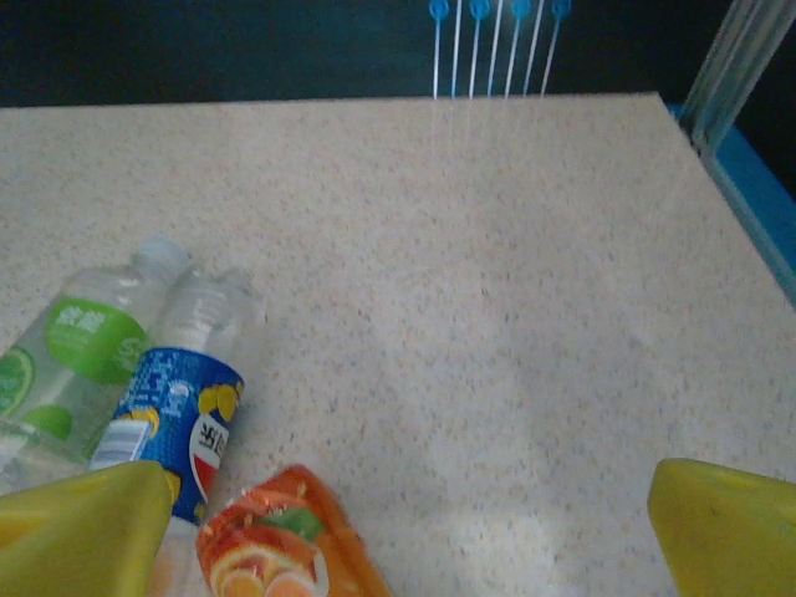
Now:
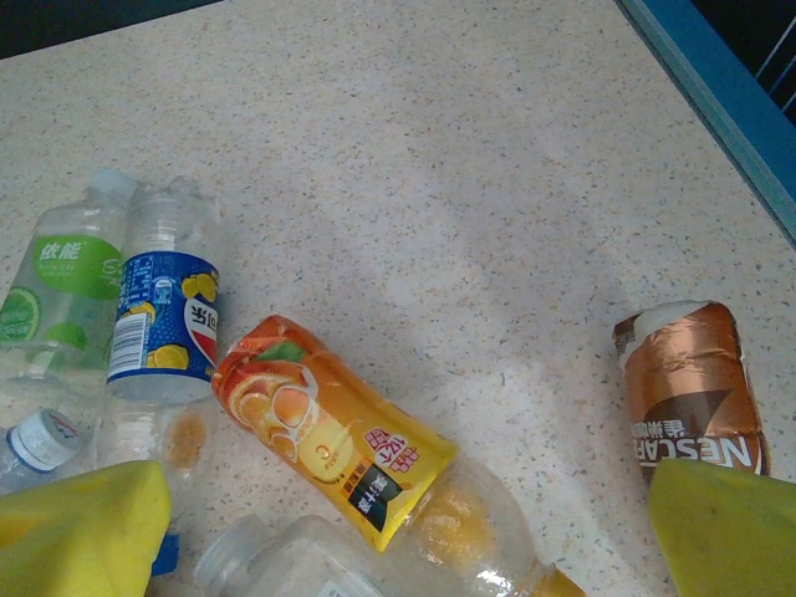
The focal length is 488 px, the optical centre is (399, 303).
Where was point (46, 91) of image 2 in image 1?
[132, 143]
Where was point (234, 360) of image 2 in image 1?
[233, 516]
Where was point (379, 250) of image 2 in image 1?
[430, 400]
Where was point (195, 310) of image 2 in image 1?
[206, 429]
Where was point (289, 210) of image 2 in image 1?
[338, 327]
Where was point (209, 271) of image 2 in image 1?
[234, 383]
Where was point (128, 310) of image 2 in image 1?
[129, 412]
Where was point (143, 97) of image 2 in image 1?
[222, 171]
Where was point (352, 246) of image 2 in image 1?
[399, 388]
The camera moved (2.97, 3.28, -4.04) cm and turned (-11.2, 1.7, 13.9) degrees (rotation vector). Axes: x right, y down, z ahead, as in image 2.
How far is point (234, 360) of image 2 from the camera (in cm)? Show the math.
Match in image 1: (233, 516)
Lens distortion: small
With the camera's turn undone = (233, 516) rotated by (11.2, -1.7, -13.9) degrees = (271, 445)
Parallax in y = 445 − 360 = 85 px
Pixels from centre = 445 − 303 = 142 px
Depth = (focal length × move down − pixels from centre × move ahead) ÷ parallax = (488 × 3.28 − 142 × (-4.04)) ÷ 85 = (1600.64 − (-573.68)) ÷ 85 = 2174.32 ÷ 85 = 25.6 cm
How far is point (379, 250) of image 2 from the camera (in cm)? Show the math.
Match in image 1: (430, 400)
Lens distortion: small
With the camera's turn undone = (430, 400) rotated by (11.2, -1.7, -13.9) degrees = (426, 296)
Parallax in x = 426 − 379 = 47 px
Pixels from centre = 426 − 399 = 27 px
Depth = (focal length × move right − pixels from centre × move ahead) ÷ parallax = (488 × 2.97 − 27 × (-4.04)) ÷ 47 = (1449.36 − (-109.08)) ÷ 47 = 1558.44 ÷ 47 = 33.2 cm
